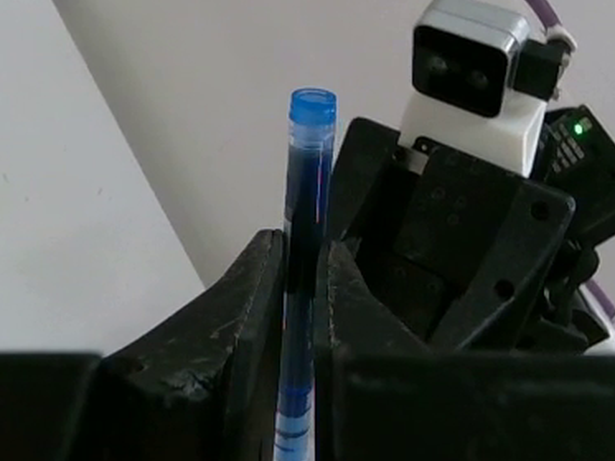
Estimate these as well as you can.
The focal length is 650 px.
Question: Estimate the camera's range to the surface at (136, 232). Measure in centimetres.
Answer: 81.6 centimetres

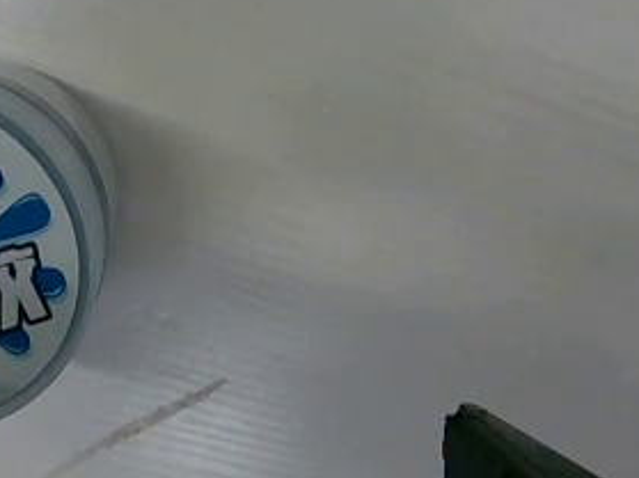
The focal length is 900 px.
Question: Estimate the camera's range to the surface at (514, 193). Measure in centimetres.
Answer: 23.4 centimetres

